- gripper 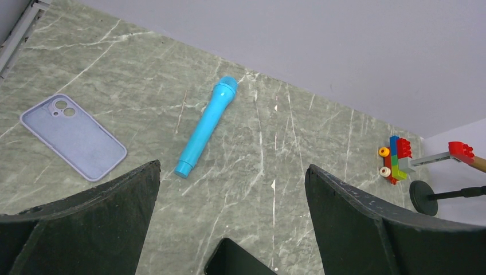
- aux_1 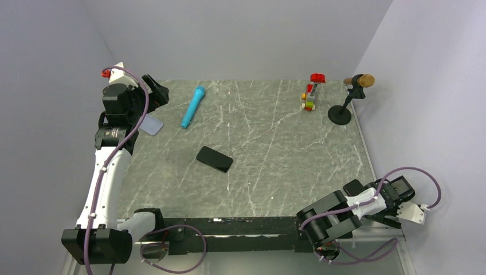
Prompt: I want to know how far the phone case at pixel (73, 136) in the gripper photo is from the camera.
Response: 399 mm from the camera.

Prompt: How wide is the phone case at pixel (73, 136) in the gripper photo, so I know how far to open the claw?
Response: Maybe 80 mm.

